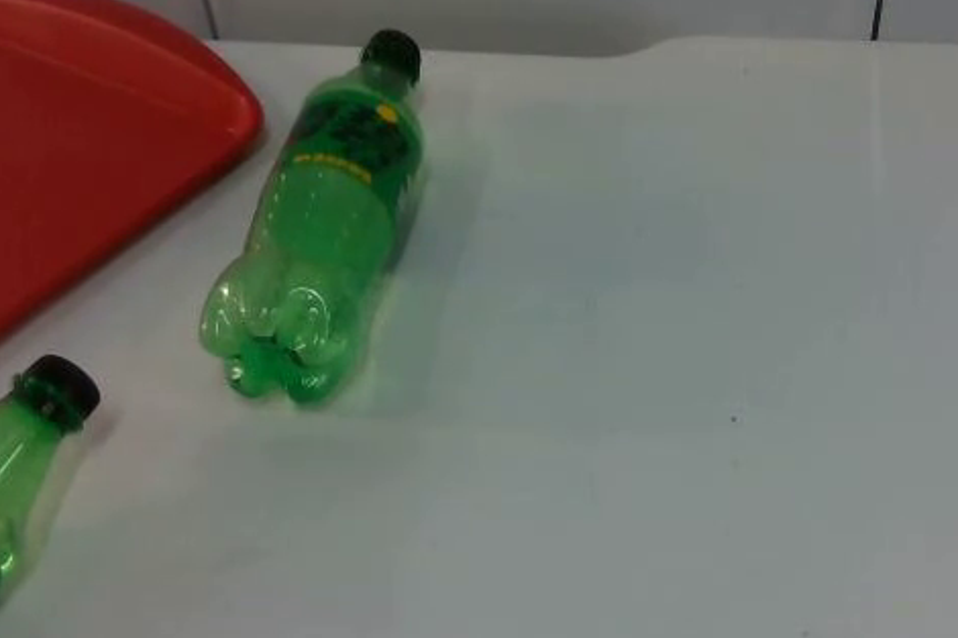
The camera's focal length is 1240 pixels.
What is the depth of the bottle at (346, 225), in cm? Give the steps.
Actual size ≈ 6.1 cm
Endpoints: (266, 185), (395, 249)
Apparent size = √((395 − 266)² + (249 − 185)²) = 144 px
Depth = focal length × actual size / apparent size = 1240 × 6.1 / 144 = 52.5 cm
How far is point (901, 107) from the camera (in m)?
0.679
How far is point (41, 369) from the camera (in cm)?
49.7
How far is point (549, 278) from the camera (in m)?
0.589
